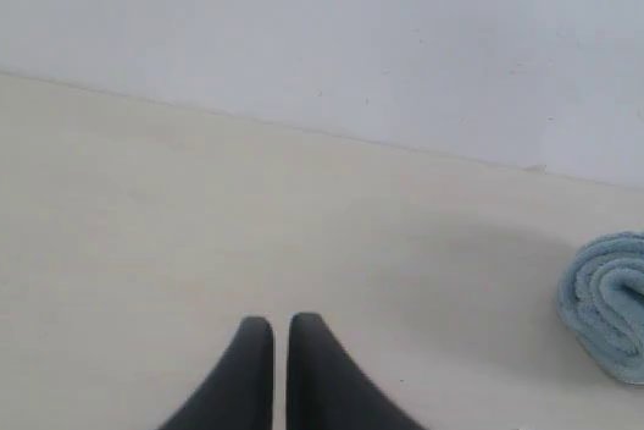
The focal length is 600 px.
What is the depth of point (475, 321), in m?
0.427
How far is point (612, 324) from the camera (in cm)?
39.3
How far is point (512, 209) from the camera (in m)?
0.586
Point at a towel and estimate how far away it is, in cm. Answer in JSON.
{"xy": [623, 307], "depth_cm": 37.7}
